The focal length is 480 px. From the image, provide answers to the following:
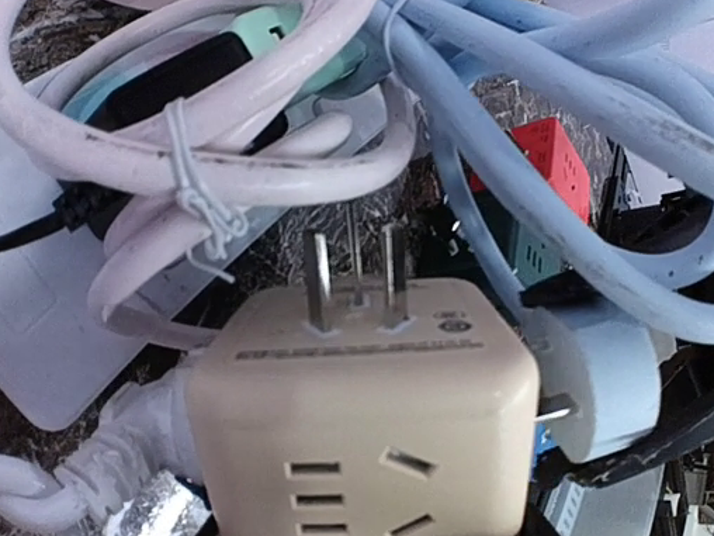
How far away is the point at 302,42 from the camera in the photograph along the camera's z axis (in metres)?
0.071

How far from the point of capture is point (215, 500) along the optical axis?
0.070 metres

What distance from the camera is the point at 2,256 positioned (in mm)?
117

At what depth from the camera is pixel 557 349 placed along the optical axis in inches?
3.58

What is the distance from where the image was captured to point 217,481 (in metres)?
0.069

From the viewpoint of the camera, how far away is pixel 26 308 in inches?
4.75

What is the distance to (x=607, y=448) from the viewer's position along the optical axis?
0.082 meters

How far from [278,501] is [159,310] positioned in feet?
0.337

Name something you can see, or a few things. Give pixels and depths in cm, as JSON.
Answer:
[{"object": "pale blue-white plug", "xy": [606, 383], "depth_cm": 7.9}, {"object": "beige socket cube", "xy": [361, 462], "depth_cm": 6.6}, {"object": "white power strip", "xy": [9, 305], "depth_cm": 11.7}]

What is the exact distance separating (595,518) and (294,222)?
1.424 feet

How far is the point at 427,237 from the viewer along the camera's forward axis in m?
0.253

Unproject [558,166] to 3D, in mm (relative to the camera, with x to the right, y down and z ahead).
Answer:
(118, -60, 262)

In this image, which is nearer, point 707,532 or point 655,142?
point 655,142

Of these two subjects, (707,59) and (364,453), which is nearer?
(364,453)

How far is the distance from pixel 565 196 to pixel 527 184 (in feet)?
0.683

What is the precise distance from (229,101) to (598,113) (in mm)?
55

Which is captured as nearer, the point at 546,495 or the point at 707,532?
the point at 546,495

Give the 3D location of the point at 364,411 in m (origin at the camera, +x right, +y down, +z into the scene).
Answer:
(0.001, 0.020, 0.065)
